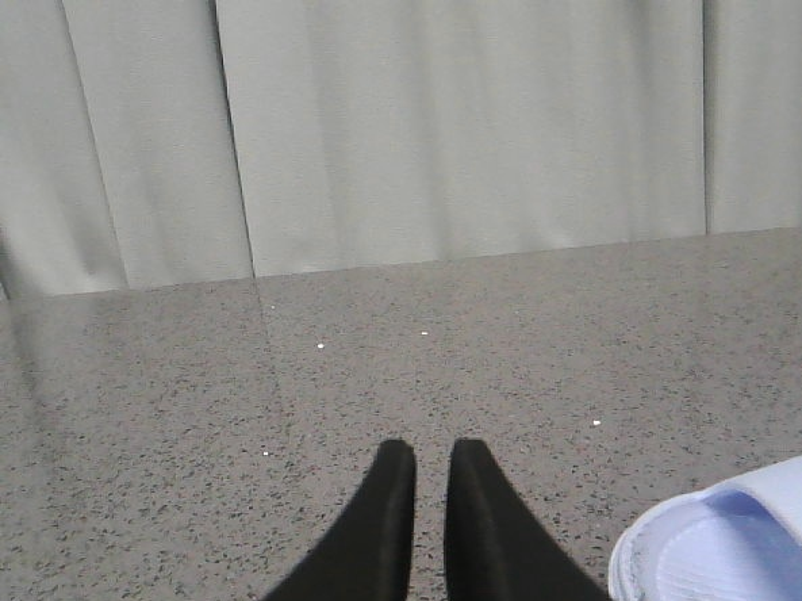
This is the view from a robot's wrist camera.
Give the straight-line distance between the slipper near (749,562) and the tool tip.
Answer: About 14.6 centimeters.
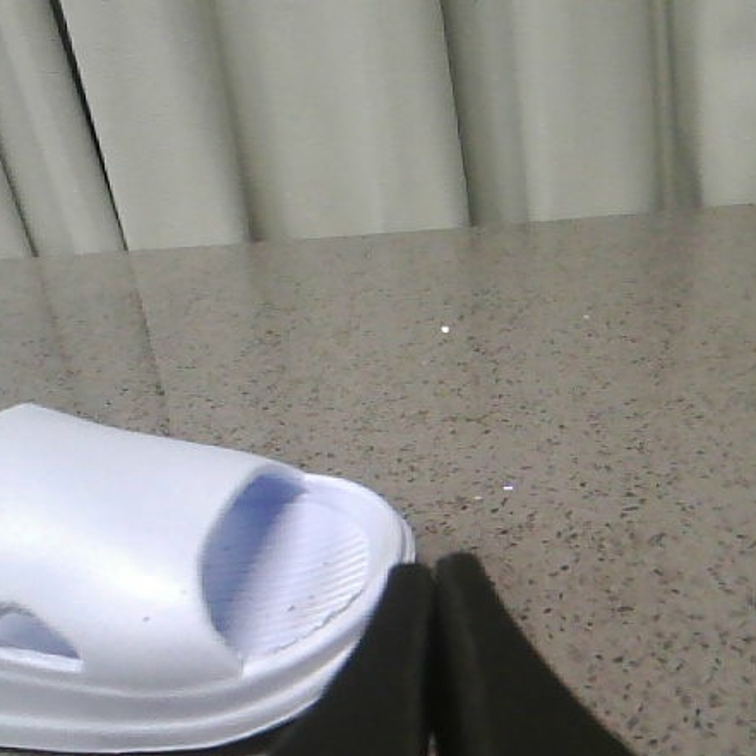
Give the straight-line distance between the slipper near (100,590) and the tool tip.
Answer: About 11.1 centimeters.
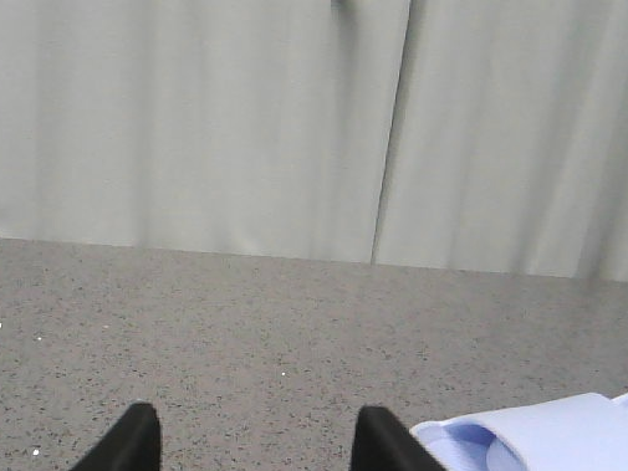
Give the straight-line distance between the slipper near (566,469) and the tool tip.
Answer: About 21.8 centimeters.
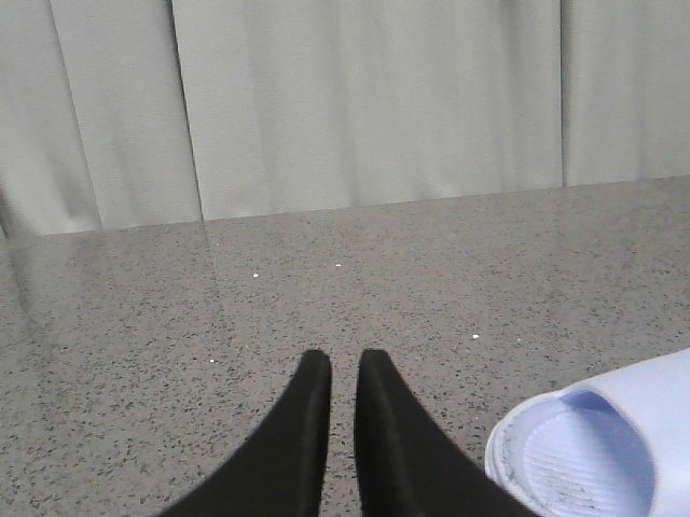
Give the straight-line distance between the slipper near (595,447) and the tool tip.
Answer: About 14.5 centimeters.
